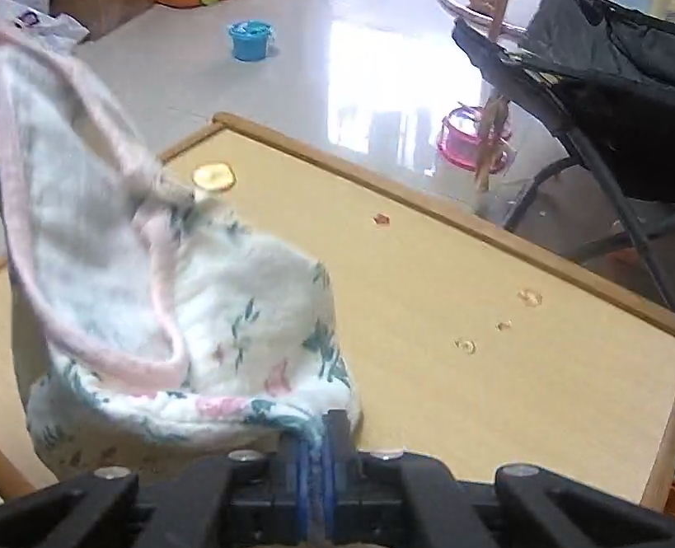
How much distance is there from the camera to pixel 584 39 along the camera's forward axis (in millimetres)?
967

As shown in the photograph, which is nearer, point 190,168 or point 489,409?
point 489,409

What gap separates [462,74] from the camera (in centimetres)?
161.4

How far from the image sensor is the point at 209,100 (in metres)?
1.45

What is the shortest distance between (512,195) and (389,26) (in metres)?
0.92

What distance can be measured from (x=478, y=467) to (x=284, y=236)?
0.703 ft

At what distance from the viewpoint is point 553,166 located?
1220mm

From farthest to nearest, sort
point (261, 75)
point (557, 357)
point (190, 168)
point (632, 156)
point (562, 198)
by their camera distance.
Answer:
1. point (261, 75)
2. point (562, 198)
3. point (632, 156)
4. point (190, 168)
5. point (557, 357)

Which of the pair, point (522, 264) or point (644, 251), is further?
point (644, 251)

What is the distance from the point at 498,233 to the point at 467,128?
2.718 feet

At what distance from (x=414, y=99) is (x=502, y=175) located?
1.175 feet

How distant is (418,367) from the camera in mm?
363

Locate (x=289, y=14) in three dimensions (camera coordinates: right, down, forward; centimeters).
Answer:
(-14.9, -83.9, 189.0)

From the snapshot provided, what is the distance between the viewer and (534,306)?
402 mm

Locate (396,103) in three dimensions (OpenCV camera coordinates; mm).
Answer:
(144, -411, 1462)

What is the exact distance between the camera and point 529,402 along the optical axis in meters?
0.35

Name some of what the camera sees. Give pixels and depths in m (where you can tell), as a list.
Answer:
- floral garment (193, 339)
- table (489, 323): 0.391 m

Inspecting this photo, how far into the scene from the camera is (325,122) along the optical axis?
138.3cm
